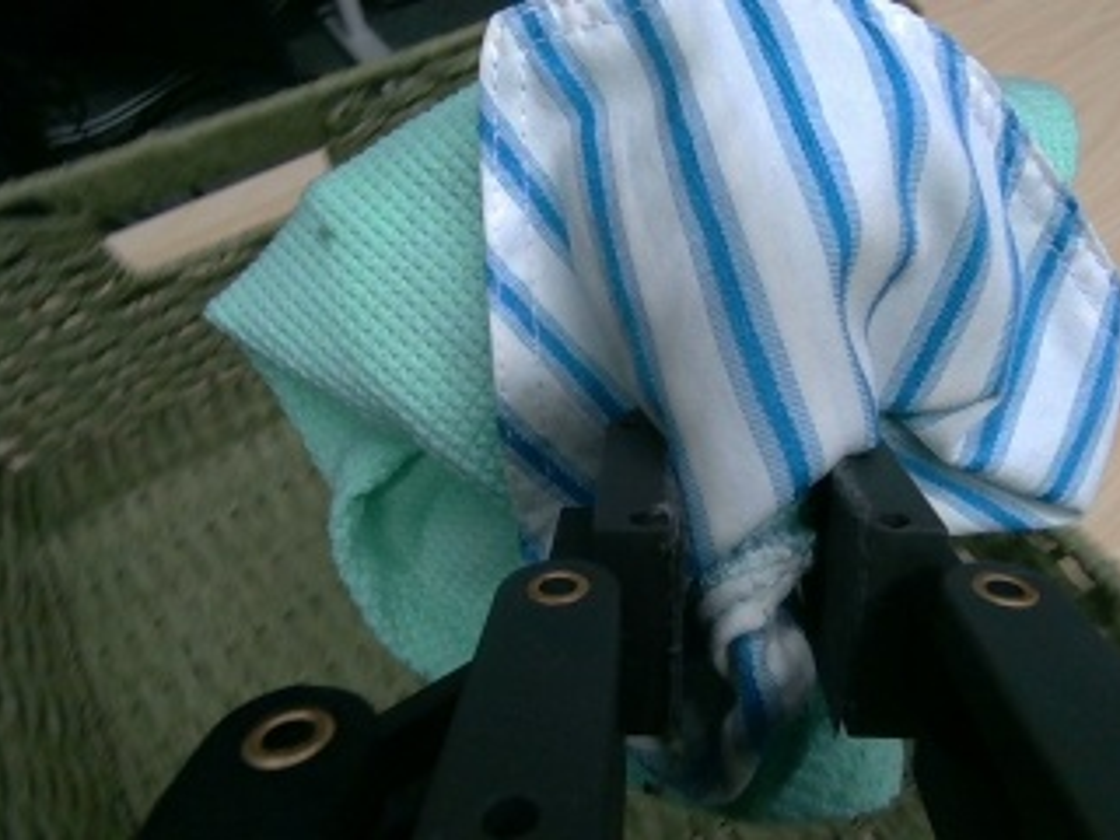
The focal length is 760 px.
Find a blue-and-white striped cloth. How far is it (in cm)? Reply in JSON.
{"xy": [799, 267], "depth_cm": 8.6}
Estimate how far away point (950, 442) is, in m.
0.10
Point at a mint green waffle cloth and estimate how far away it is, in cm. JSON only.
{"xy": [351, 313], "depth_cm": 9.9}
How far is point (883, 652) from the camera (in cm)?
7.8
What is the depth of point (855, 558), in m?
0.08
